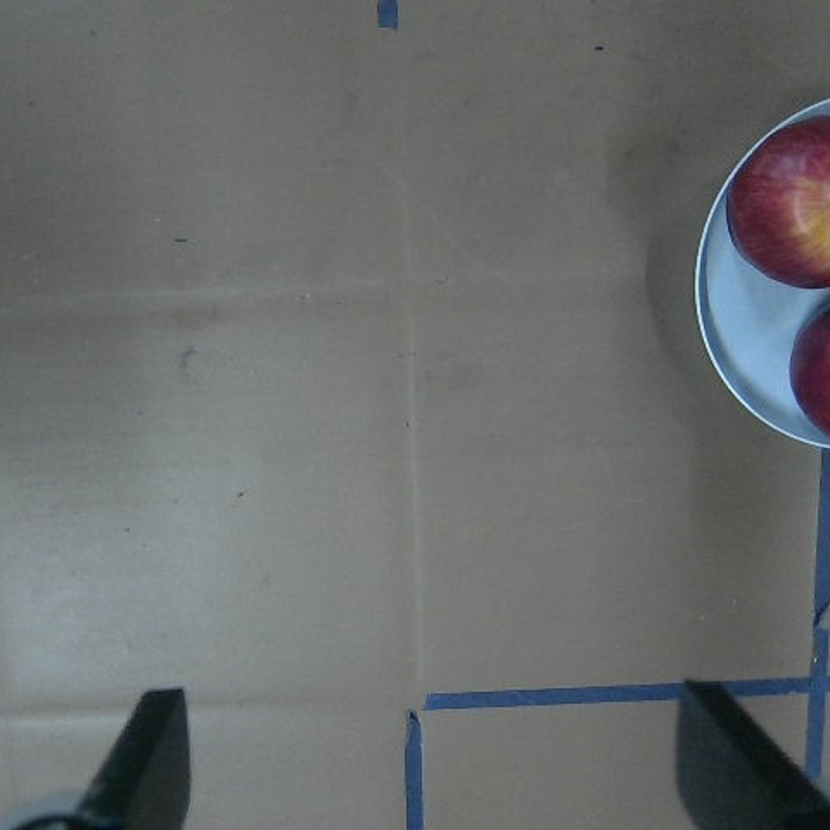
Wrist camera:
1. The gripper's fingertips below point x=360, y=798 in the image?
No.
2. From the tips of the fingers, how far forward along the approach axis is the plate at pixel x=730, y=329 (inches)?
11.0 inches.
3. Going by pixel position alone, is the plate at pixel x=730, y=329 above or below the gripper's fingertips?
Above.
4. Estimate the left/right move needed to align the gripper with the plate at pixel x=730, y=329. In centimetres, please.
18.0 centimetres to the right.
